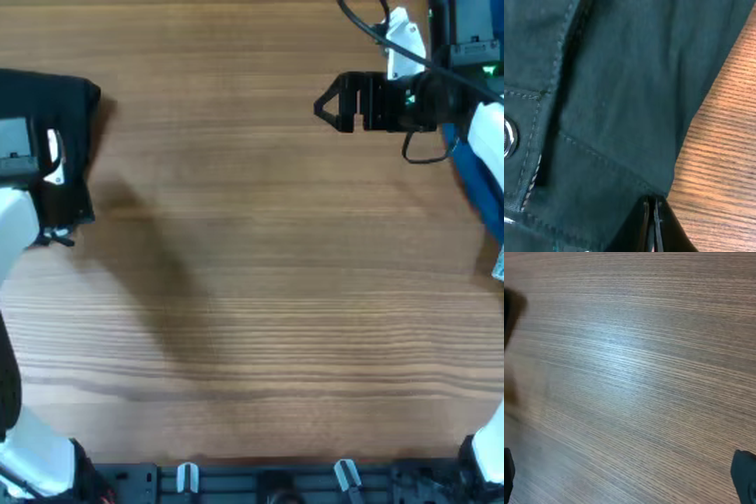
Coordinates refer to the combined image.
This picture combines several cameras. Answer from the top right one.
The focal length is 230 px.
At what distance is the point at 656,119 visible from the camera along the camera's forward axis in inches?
4.50

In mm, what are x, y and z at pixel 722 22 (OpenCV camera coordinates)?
(46, -52, 109)

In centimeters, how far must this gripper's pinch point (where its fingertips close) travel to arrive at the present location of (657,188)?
2.2

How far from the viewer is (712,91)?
0.375 ft

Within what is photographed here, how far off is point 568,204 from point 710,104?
8.9cm

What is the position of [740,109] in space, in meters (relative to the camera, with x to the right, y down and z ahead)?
(0.058, -0.009, 0.113)

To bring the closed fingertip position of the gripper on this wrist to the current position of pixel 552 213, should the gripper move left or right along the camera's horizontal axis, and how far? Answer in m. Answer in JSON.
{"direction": "left", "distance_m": 0.048}

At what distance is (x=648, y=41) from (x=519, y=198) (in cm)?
10.3

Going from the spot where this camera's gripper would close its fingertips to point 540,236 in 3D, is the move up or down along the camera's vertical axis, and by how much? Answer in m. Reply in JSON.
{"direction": "down", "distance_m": 0.024}

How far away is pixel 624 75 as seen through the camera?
11.5cm

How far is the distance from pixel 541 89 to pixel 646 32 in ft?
0.196

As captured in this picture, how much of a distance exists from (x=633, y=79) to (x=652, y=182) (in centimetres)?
5.3

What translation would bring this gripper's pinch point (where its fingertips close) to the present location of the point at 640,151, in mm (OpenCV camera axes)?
(-4, -21, 21)

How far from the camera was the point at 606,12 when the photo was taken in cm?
11.5

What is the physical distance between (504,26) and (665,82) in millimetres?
86

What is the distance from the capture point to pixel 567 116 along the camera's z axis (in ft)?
0.389

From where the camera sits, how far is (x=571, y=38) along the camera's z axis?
11.7 cm

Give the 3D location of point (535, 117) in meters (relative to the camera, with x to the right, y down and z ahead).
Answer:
(-0.046, -0.004, 0.119)

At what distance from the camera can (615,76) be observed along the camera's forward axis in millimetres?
116

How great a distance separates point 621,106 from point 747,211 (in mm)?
87

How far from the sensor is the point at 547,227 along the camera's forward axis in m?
0.120

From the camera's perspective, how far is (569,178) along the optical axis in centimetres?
11.9
